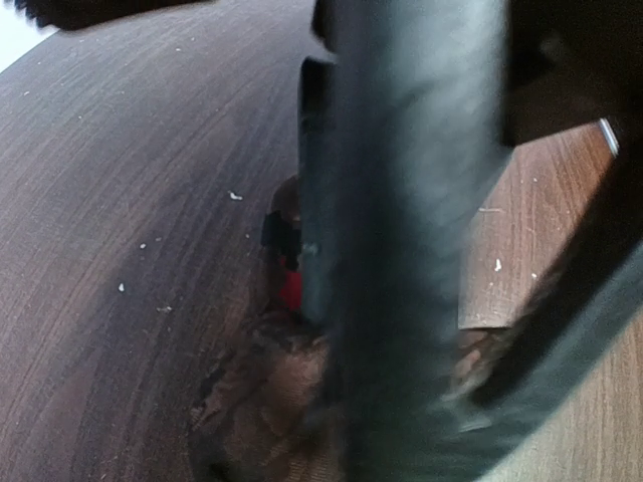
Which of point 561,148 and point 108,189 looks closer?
point 108,189

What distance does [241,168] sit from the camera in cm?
16.4

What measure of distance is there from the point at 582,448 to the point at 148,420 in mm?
172

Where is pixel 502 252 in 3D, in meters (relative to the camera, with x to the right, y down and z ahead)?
(0.082, 0.001, 0.146)

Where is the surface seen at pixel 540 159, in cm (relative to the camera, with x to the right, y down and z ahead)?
(13.8, -6.0, 18.8)

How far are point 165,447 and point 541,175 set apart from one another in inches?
9.31

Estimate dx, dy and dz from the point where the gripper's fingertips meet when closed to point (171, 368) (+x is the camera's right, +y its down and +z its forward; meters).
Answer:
(-0.060, -0.010, 0.018)

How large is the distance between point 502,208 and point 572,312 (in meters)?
0.149

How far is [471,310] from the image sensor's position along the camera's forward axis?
0.427 ft

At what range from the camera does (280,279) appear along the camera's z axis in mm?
131

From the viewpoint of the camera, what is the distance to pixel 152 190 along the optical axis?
0.507 feet

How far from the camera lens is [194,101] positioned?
196mm

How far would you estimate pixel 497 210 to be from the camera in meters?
0.161

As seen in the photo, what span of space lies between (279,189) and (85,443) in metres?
0.138

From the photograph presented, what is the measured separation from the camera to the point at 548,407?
31 millimetres

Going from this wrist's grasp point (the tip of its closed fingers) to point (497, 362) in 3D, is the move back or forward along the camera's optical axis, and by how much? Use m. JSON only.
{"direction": "back", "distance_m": 0.058}

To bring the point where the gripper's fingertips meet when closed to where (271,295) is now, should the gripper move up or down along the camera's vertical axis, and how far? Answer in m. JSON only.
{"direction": "up", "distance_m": 0.036}

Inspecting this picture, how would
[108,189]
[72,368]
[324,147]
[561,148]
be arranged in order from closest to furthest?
[324,147], [72,368], [108,189], [561,148]

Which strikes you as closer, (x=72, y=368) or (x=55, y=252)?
(x=72, y=368)

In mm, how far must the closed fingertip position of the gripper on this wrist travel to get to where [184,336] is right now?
65

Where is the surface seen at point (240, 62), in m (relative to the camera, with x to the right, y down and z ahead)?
(-0.069, -0.145, 0.226)

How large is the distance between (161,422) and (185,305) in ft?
0.152

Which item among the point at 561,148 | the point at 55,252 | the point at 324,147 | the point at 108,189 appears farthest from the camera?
the point at 561,148

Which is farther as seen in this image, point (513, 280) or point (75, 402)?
point (513, 280)

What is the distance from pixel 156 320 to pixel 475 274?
13.5cm

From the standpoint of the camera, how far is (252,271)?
134 millimetres

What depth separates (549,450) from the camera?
98 millimetres
